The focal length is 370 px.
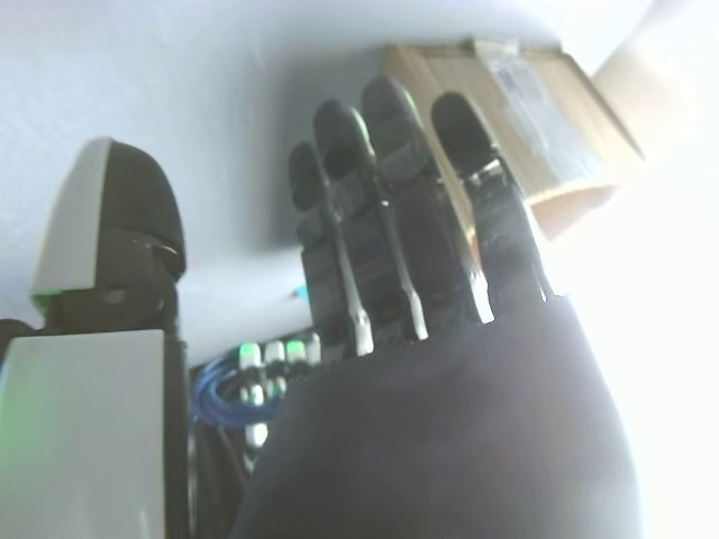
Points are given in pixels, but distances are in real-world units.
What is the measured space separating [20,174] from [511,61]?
329 mm

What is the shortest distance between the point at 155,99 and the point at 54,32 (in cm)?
5.2

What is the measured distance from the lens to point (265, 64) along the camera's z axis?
21.1 centimetres

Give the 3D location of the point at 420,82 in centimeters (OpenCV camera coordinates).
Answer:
(2.3, -13.0, 23.4)

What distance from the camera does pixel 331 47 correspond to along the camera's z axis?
22.1cm

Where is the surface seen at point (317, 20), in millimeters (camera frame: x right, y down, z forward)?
(-37, -145, 201)

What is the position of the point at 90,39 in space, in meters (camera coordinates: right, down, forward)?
(-0.132, -0.111, 0.161)

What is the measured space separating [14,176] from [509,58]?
33.2cm

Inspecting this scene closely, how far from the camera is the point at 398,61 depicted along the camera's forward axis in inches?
9.41

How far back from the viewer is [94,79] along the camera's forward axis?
0.178 meters

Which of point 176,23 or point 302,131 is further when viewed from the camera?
point 302,131

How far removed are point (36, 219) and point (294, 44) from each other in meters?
0.215

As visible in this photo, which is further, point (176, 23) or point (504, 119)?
point (504, 119)

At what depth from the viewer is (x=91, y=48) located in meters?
0.165

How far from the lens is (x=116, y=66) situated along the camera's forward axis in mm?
178

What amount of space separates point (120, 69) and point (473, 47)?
0.219 meters

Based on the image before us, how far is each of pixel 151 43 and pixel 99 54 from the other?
0.077 ft

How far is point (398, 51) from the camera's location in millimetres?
239

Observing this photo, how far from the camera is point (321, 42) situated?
0.214 meters

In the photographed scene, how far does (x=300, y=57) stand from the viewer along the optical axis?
0.715 ft
